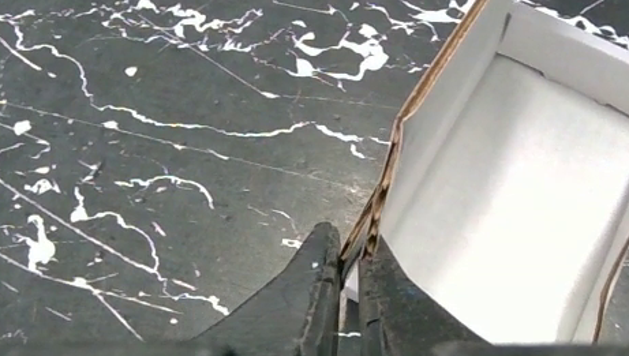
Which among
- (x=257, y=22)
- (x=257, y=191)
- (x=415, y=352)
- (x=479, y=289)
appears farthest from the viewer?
(x=257, y=22)

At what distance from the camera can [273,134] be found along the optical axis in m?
0.241

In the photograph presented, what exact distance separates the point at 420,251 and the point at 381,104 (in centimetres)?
6.6

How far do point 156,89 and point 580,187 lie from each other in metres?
0.177

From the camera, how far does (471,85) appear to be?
0.237m

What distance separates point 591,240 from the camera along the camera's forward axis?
0.695 ft

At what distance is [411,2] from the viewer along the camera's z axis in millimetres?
267

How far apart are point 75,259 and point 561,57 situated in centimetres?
20.3

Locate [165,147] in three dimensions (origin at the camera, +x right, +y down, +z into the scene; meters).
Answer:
(-0.059, -0.012, 0.241)

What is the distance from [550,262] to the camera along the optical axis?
0.209m

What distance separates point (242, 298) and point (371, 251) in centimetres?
9.8

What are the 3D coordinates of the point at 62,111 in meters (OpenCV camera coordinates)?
(-0.103, -0.028, 0.251)

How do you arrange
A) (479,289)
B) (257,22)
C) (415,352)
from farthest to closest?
(257,22) > (479,289) > (415,352)

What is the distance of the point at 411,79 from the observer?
24.9cm

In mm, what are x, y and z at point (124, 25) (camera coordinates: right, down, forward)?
(-84, -68, 269)

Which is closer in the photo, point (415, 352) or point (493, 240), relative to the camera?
point (415, 352)

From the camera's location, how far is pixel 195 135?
24.3 centimetres

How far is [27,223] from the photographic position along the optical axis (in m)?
0.230

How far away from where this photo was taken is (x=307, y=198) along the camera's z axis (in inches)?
8.98

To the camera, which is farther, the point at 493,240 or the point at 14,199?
the point at 14,199

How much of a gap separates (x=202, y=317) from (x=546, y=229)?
12.9 centimetres

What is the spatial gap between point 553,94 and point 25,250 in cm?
21.5

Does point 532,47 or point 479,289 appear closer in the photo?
point 479,289
